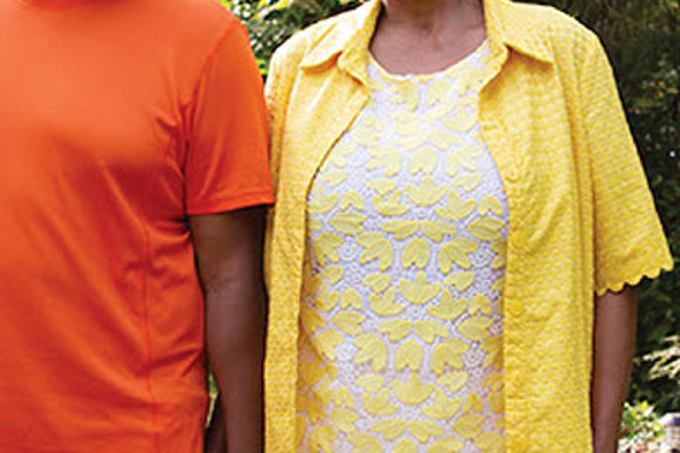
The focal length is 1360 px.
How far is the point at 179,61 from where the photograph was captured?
1851 millimetres

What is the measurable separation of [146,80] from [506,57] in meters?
0.53

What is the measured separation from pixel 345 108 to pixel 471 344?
0.39 meters

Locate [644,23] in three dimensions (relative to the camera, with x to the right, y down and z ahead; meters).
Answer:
(1.86, -1.24, 8.19)

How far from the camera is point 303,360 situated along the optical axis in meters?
1.99

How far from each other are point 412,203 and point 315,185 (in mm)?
150

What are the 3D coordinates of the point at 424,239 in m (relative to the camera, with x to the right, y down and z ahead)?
(0.12, 0.02, 1.88)

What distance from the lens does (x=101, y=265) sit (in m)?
1.80

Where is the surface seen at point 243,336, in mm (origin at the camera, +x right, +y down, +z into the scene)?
(-135, 153, 1914)

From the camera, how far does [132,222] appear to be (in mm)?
1809

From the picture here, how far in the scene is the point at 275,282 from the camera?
6.46 ft

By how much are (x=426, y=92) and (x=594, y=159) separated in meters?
0.26

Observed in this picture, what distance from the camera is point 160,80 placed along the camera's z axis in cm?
183

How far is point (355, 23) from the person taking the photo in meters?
2.10

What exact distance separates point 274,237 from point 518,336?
380 mm

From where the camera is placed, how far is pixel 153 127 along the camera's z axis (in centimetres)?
181

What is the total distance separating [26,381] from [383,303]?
1.61 ft

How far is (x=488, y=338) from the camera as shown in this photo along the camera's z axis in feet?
6.31
